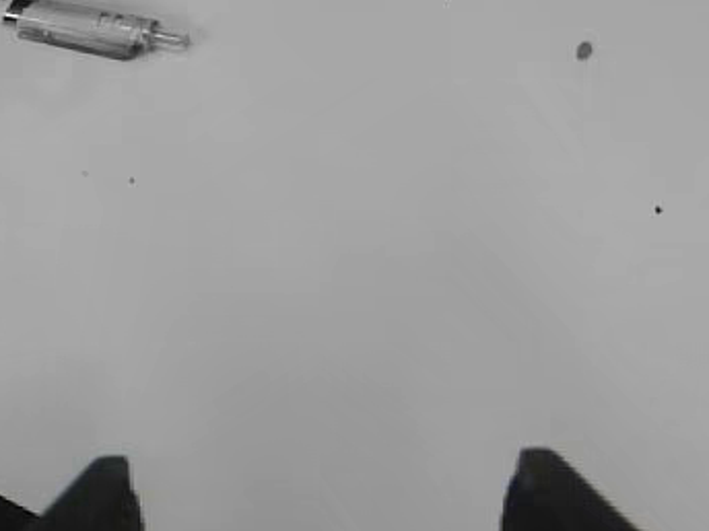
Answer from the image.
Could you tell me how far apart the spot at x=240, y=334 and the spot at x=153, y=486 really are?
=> Around 0.063 m
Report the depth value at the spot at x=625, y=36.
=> Around 0.355 m
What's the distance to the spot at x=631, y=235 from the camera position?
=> Around 0.355 m
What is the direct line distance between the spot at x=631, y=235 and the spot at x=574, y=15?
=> Around 0.079 m
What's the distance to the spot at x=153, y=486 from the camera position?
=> Around 0.359 m
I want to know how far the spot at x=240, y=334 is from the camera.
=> Around 0.358 m
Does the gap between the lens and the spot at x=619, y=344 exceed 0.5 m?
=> No
